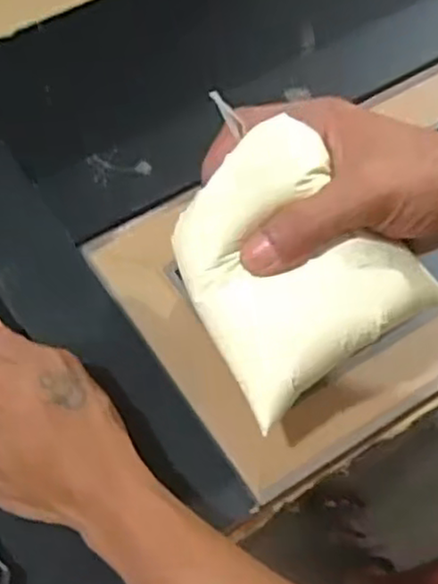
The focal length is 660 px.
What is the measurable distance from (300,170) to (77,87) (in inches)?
9.20

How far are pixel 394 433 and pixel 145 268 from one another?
183 mm

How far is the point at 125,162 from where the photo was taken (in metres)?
0.459

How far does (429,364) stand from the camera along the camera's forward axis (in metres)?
0.419

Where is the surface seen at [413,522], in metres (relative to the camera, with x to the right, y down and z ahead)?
(0.373, 0.444, 1.257)

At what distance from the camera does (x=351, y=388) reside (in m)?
0.402

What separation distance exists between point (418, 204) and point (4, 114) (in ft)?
0.921

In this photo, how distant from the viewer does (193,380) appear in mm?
392

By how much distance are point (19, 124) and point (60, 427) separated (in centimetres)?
24.1

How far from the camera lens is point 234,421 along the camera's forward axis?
0.380 meters

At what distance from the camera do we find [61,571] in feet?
1.074

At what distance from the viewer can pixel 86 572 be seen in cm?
33.0

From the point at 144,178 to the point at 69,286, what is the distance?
90 millimetres

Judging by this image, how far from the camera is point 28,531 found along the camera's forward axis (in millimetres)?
332

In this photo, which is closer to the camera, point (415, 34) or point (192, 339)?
point (192, 339)

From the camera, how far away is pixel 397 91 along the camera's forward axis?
1.746 feet

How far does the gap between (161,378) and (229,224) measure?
0.106m

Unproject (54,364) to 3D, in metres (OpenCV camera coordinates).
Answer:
(-0.084, 0.037, 0.335)

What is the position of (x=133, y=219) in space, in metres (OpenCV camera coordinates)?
(-0.056, -0.043, 0.439)
